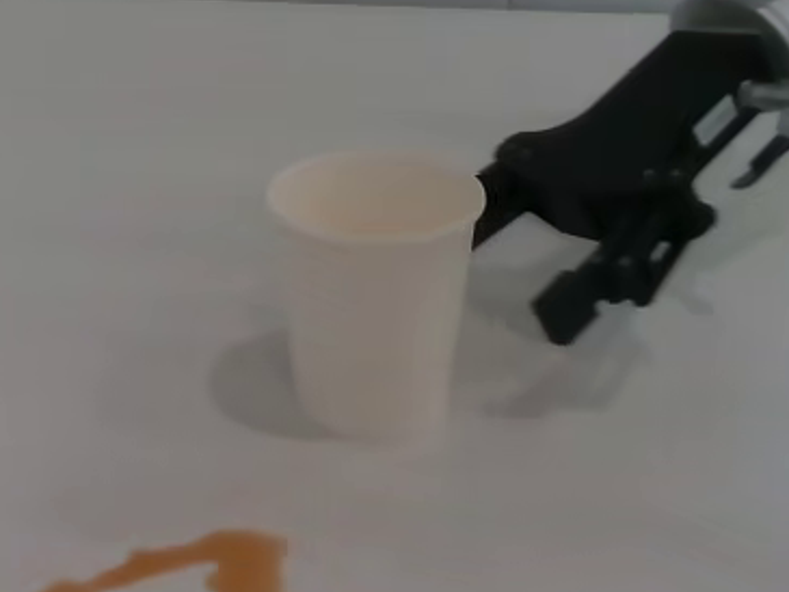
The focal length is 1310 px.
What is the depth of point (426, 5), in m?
0.904
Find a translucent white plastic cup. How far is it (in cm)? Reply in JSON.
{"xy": [398, 260], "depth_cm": 40.6}
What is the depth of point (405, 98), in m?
0.747
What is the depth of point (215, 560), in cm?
39.3
